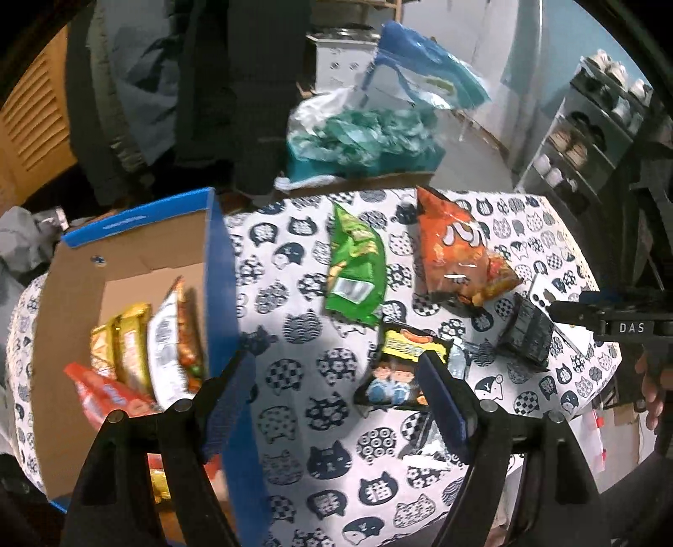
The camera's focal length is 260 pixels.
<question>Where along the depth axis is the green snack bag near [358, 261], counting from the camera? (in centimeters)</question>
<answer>25.3 centimetres</answer>
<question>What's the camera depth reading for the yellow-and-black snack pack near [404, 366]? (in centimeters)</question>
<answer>22.0 centimetres</answer>
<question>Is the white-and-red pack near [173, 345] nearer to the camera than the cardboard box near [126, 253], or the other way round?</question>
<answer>the white-and-red pack</answer>
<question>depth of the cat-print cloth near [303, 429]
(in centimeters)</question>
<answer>20.8 centimetres</answer>
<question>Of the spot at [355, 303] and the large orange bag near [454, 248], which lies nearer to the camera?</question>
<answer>the spot at [355, 303]</answer>
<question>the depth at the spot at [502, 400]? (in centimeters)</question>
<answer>23.7 centimetres</answer>
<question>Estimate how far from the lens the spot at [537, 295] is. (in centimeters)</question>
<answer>31.4 centimetres</answer>
